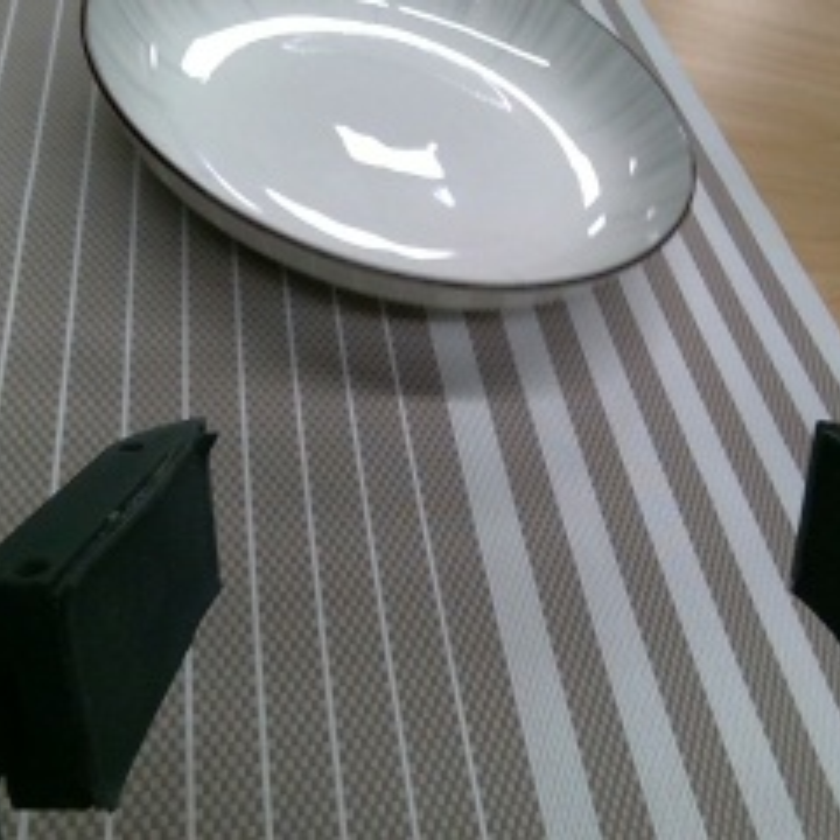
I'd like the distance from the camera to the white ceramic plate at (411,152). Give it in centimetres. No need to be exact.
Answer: Seen from the camera, the white ceramic plate at (411,152) lies at a depth of 25 cm.
